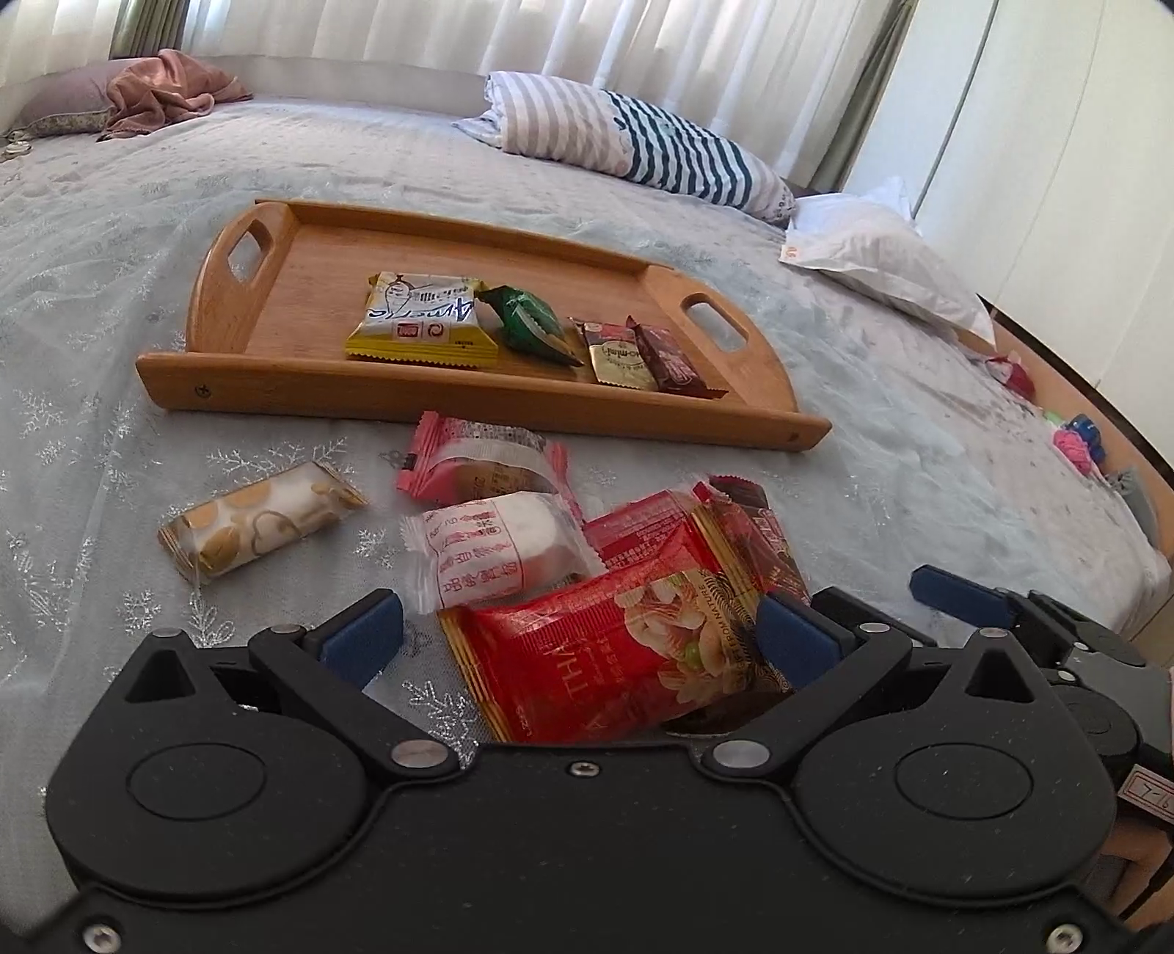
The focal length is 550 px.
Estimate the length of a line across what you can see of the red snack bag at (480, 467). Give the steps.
True span ≈ 6.3 cm
Opposite edges: (408, 454), (567, 483)
Apparent span = √((567 − 408)² + (483 − 454)²) = 162 px
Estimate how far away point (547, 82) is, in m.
1.107
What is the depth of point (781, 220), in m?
1.374
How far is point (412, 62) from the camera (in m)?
1.200
